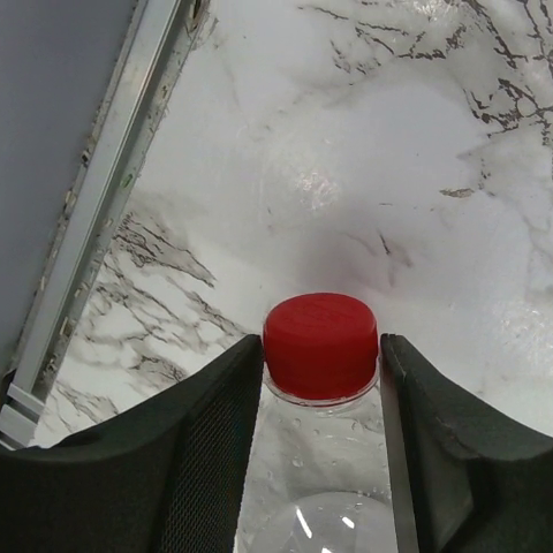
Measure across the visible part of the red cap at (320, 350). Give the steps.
Actual size ≈ 3.1 cm
Opposite edges: (320, 293), (320, 400)
Size in the image = 400 - 293 = 107 px
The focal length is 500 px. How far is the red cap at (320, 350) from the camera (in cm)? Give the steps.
Distance from the camera = focal length · actual size / size in the image = 500 · 3.1 / 107 = 14.5 cm
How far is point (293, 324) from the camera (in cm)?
13.6
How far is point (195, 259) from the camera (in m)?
0.178
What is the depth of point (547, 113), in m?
0.135
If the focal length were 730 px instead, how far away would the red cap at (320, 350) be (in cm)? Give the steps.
Distance from the camera = focal length · actual size / size in the image = 730 · 3.1 / 107 = 21.1 cm
